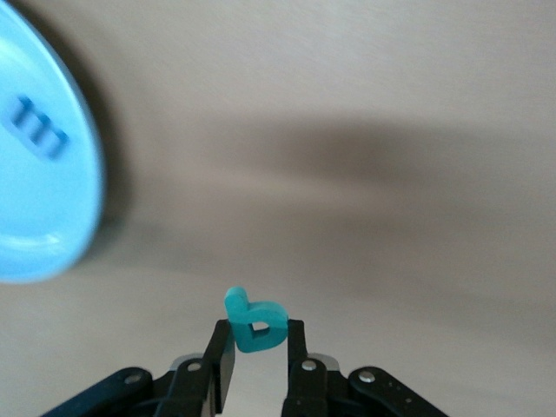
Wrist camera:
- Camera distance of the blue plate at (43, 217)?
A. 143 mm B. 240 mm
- B
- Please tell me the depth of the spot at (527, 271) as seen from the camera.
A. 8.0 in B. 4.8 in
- A
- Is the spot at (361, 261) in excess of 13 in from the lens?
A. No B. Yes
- A
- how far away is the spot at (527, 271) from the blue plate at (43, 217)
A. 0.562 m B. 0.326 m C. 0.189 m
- B
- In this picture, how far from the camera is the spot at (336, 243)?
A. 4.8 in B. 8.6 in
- B
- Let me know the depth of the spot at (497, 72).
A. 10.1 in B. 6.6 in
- B
